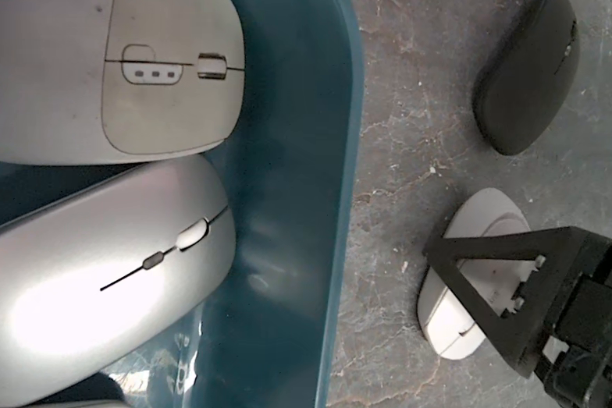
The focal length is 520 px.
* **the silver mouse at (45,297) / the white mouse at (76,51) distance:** 7 centimetres
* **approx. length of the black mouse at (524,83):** 10 centimetres
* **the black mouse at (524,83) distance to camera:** 31 centimetres
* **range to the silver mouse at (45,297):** 16 centimetres
